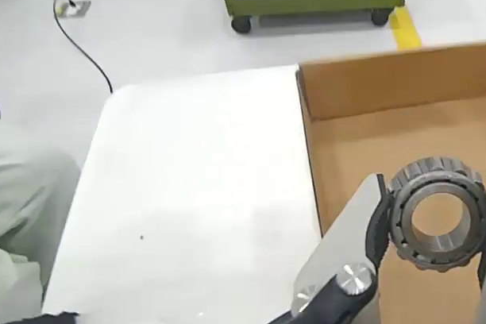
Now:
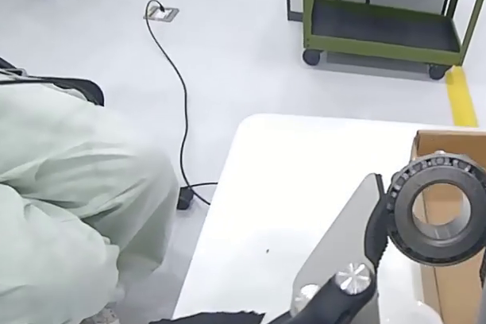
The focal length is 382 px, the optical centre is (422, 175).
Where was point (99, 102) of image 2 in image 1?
out of view
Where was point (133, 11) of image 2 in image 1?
[43, 13]
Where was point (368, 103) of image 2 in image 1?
hidden
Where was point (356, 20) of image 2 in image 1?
out of view
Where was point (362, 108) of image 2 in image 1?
hidden
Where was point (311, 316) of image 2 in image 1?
on the gripper
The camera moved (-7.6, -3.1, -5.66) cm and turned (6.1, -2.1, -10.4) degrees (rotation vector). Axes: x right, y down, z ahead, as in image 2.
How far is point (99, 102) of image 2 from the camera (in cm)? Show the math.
Match in image 1: out of view, so can't triangulate
Depth ≈ 71.1 cm
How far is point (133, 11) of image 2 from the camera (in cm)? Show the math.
Match in image 1: (43, 13)
Lens distortion: too large to triangulate
Depth ≈ 157.5 cm
